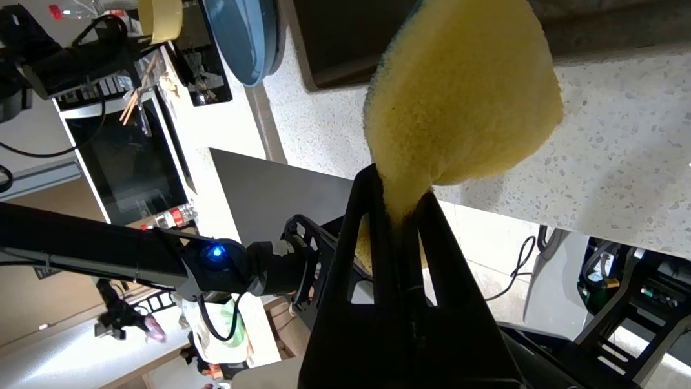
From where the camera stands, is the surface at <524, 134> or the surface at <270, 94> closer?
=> surface at <524, 134>
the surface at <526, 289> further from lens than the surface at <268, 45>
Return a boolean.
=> true
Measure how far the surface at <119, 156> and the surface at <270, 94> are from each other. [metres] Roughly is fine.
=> 0.89
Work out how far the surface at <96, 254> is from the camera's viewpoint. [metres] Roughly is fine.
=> 0.50
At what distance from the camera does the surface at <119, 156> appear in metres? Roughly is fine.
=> 1.25
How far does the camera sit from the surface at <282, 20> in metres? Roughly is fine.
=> 0.47
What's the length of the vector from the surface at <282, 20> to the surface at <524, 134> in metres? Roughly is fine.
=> 0.42
